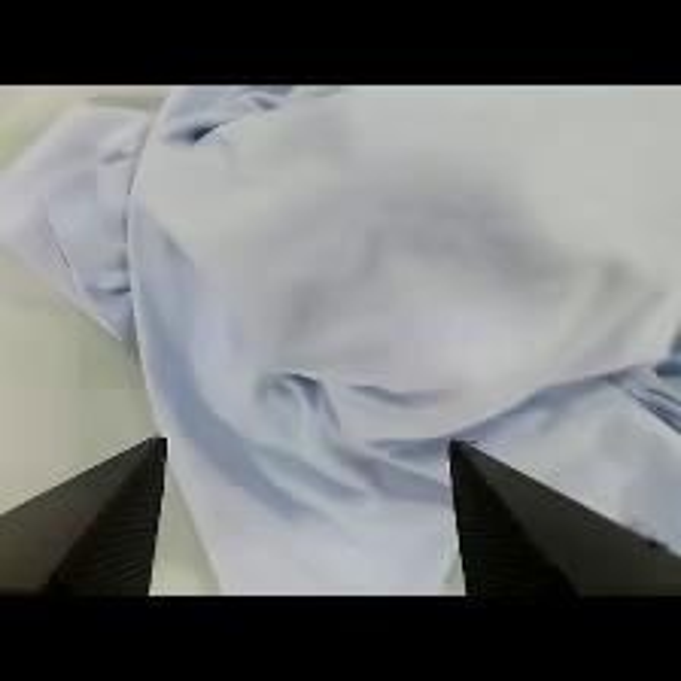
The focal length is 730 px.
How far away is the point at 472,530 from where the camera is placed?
0.111 m

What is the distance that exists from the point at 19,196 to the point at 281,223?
118 mm

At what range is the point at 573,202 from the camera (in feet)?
1.086

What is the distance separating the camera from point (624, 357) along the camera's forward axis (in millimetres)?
322

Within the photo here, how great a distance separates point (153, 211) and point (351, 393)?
0.398 feet

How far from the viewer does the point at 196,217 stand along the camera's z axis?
33.2 cm

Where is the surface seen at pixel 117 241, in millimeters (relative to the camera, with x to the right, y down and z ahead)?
(-91, -51, 332)

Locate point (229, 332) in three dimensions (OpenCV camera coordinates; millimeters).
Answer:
(-39, -9, 328)

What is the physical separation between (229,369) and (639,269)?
0.618 feet

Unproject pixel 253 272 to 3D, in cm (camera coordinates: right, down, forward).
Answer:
(-2.9, -3.6, 32.9)

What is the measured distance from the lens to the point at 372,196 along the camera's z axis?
33.0 centimetres

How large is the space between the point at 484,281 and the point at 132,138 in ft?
0.568

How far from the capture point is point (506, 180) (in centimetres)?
33.0

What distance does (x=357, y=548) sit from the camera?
31.6cm

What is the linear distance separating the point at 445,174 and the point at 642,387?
5.09 inches

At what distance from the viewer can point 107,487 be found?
0.100m

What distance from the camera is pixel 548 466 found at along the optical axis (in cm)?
32.1

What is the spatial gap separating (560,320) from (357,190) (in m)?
0.108
